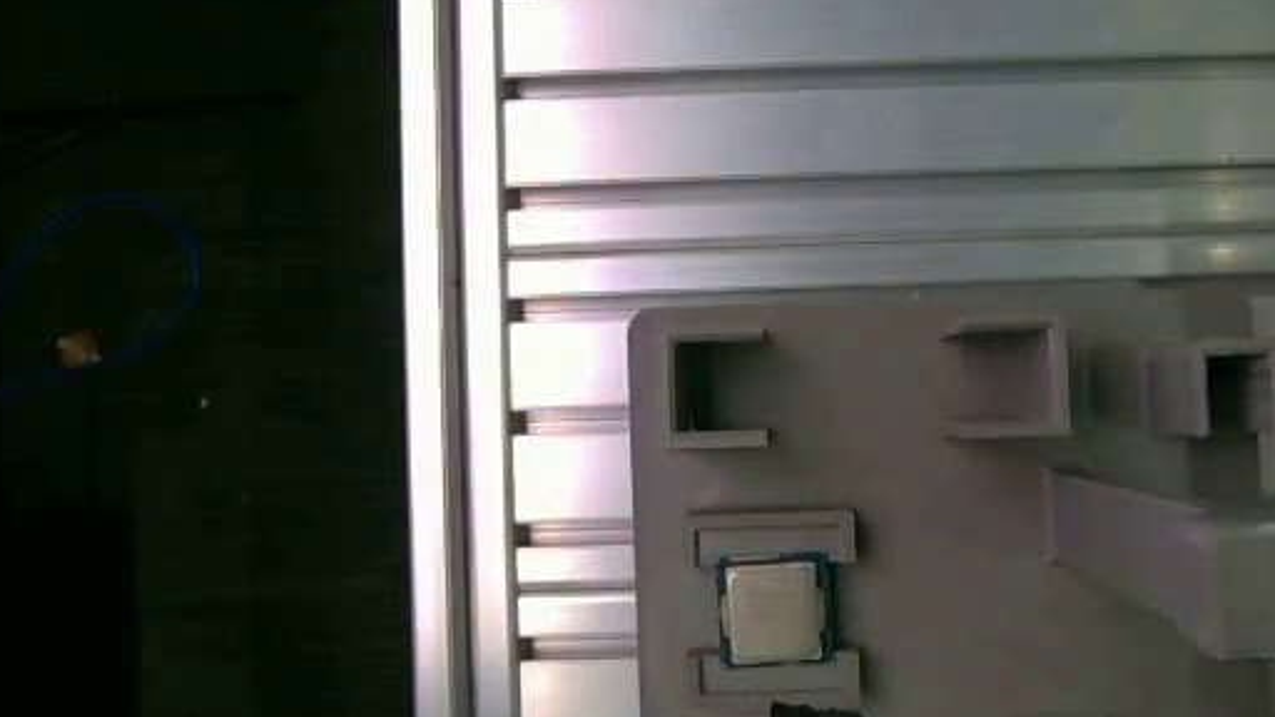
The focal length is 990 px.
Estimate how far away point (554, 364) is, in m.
0.35
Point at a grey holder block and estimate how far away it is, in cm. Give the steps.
Position in the image: (1243, 586)
Edges: (1175, 628), (1199, 508)
Apparent size = √((1199 - 1175)² + (628 - 508)²) = 122 px
Actual size ≈ 2.7 cm
Distance from the camera = focal length · actual size / apparent size = 990 · 2.7 / 122 = 21.9 cm
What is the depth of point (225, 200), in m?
1.23
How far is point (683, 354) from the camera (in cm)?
32.0
